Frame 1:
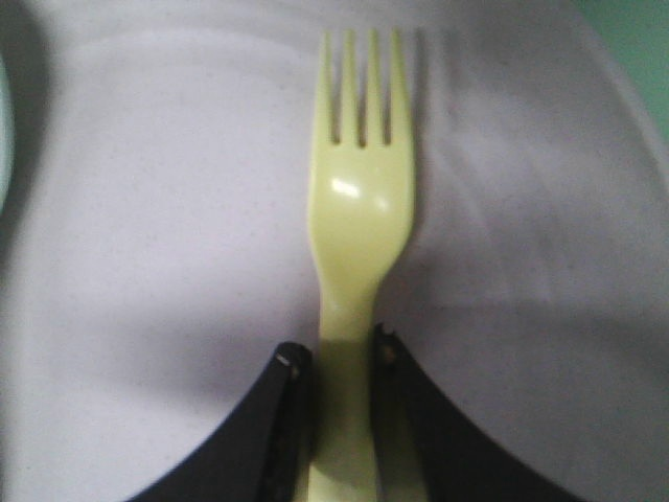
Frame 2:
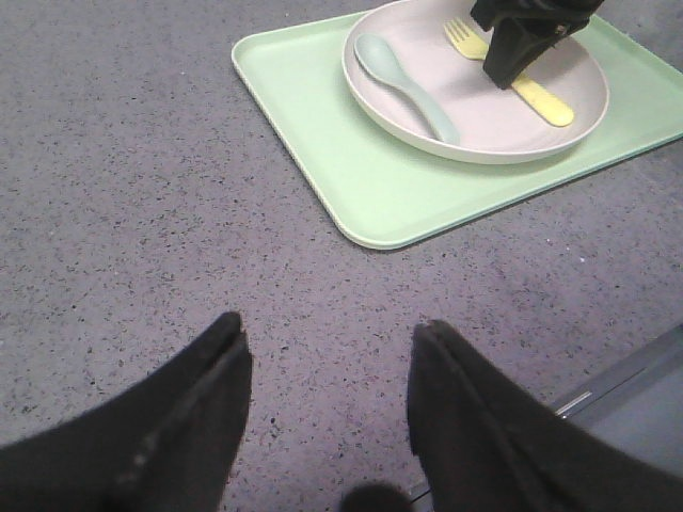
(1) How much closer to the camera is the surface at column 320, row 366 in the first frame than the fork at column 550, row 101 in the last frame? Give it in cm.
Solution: 34.1 cm
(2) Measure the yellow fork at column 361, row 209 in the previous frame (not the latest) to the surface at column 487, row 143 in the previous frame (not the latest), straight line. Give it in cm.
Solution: approximately 3.2 cm
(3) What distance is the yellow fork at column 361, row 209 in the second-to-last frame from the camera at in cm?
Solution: approximately 11.0 cm
